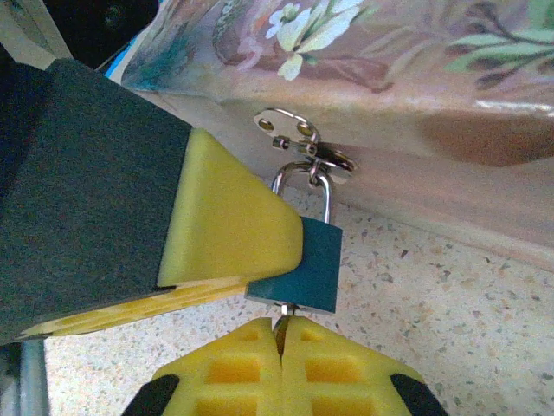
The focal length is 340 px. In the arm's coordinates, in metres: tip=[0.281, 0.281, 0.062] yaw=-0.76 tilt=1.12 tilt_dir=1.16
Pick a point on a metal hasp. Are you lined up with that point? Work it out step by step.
Metal hasp: at (299, 139)
Going straight down, the gripper lands at: (283, 337)
Offset right in the image ≈ 0.020 m
Offset up in the image ≈ 0.048 m
Image right, in the arm's axes = (cos(yaw), sin(yaw)) = (cos(-0.76), sin(-0.76)) = (0.725, -0.689)
Image up, in the arm's axes = (-sin(yaw), cos(yaw)) = (0.689, 0.725)
Move = offset right × image right + offset up × image up = 0.020 × (0.725, -0.689) + 0.048 × (0.689, 0.725) = (0.048, 0.021) m
Goal = tip + move = (0.281, 0.281) + (0.048, 0.021) = (0.329, 0.302) m
Length of the move = √(0.048² + 0.021²) = 0.052 m
Lined up (within 0.02 m)? 0.052 ≥ 0.02, so no
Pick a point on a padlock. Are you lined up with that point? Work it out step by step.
Padlock: at (303, 260)
Going straight down, the gripper lands at: (283, 337)
Offset right in the image ≈ 0.011 m
Offset up in the image ≈ 0.019 m
Image right, in the arm's axes = (cos(yaw), sin(yaw)) = (cos(-0.76), sin(-0.76)) = (0.725, -0.689)
Image up, in the arm's axes = (-sin(yaw), cos(yaw)) = (0.689, 0.725)
Move = offset right × image right + offset up × image up = 0.011 × (0.725, -0.689) + 0.019 × (0.689, 0.725) = (0.021, 0.006) m
Goal = tip + move = (0.281, 0.281) + (0.021, 0.006) = (0.302, 0.287) m
Length of the move = √(0.021² + 0.006²) = 0.022 m
Lined up (within 0.02 m)? 0.022 ≥ 0.02, so no
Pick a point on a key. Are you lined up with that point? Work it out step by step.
Key: at (281, 334)
Going straight down, the gripper lands at: (283, 337)
Offset right in the image ≈ 0.007 m
Offset up in the image ≈ -0.002 m
Image right, in the arm's axes = (cos(yaw), sin(yaw)) = (cos(-0.76), sin(-0.76)) = (0.725, -0.689)
Image up, in the arm's axes = (-sin(yaw), cos(yaw)) = (0.689, 0.725)
Move = offset right × image right + offset up × image up = 0.007 × (0.725, -0.689) + (-0.002) × (0.689, 0.725) = (0.004, -0.006) m
Goal = tip + move = (0.281, 0.281) + (0.004, -0.006) = (0.285, 0.275) m
Length of the move = √(0.004² + (-0.006)²) = 0.007 m
Lined up (within 0.02 m)? 0.007 < 0.02, so yes
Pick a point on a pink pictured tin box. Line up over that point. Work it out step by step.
Pink pictured tin box: at (407, 78)
Going straight down, the gripper lands at: (283, 337)
Offset right in the image ≈ 0.051 m
Offset up in the image ≈ 0.035 m
Image right, in the arm's axes = (cos(yaw), sin(yaw)) = (cos(-0.76), sin(-0.76)) = (0.725, -0.689)
Image up, in the arm's axes = (-sin(yaw), cos(yaw)) = (0.689, 0.725)
Move = offset right × image right + offset up × image up = 0.051 × (0.725, -0.689) + 0.035 × (0.689, 0.725) = (0.061, -0.010) m
Goal = tip + move = (0.281, 0.281) + (0.061, -0.010) = (0.342, 0.271) m
Length of the move = √(0.061² + (-0.010)²) = 0.062 m
Lined up before moving (within 0.02 m)? 0.062 ≥ 0.02, so no
